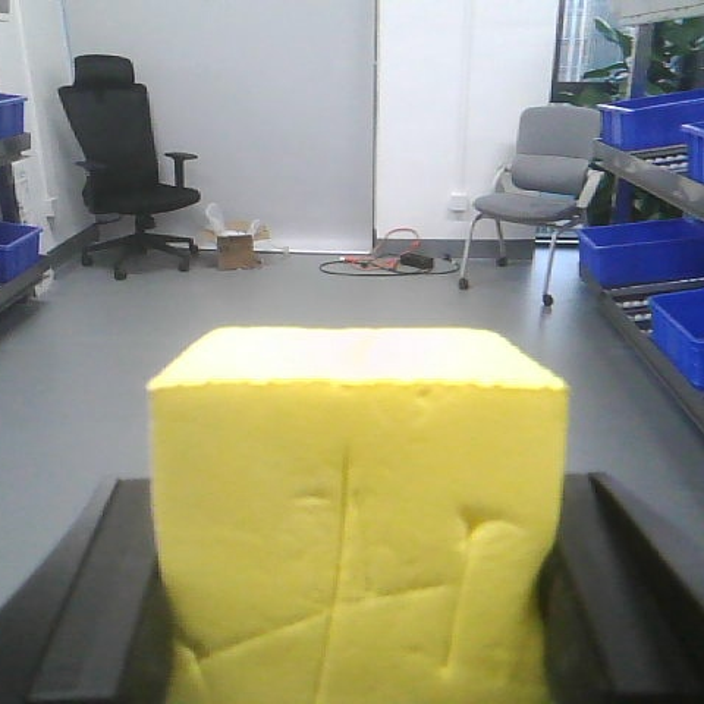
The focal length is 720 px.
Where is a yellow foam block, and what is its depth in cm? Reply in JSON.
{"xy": [361, 486], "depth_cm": 8.2}
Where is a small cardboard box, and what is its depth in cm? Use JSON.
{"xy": [233, 250], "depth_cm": 382.0}
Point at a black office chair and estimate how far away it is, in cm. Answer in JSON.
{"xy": [126, 154], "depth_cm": 379.8}
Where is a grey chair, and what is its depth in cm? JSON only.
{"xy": [530, 167], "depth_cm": 365.0}
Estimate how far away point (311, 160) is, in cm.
399.4
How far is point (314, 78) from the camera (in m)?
3.861
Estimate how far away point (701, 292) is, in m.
2.277
